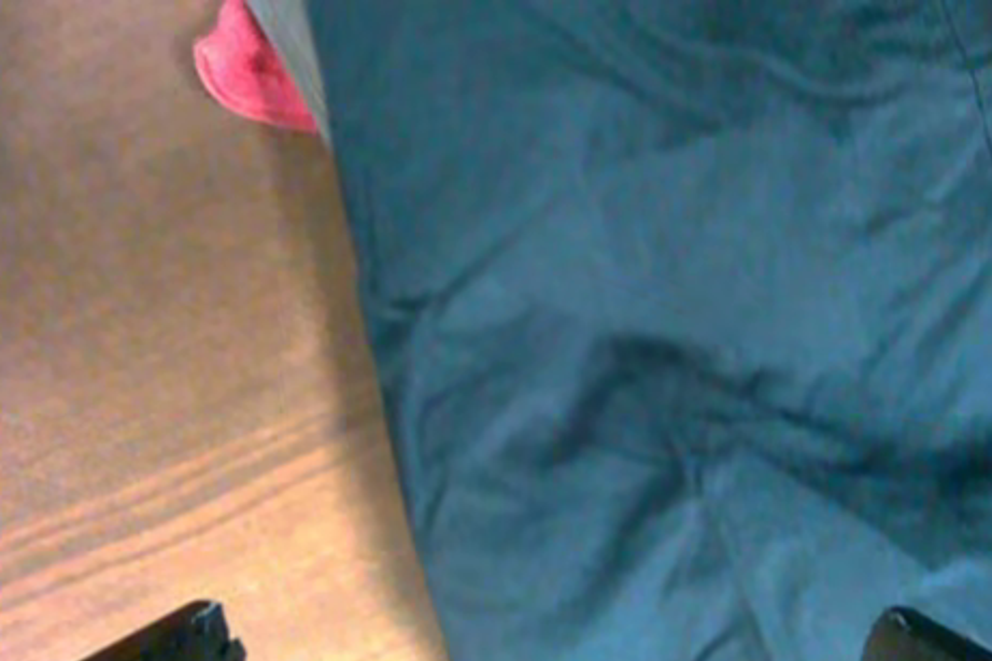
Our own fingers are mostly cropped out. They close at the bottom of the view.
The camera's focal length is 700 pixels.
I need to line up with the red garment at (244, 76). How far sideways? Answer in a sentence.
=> Seen from the wrist camera, the red garment at (244, 76) is offset from the fingertips by 10.9 centimetres left.
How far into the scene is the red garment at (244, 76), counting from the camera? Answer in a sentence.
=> The red garment at (244, 76) lies at roughly 24.7 centimetres from the camera.
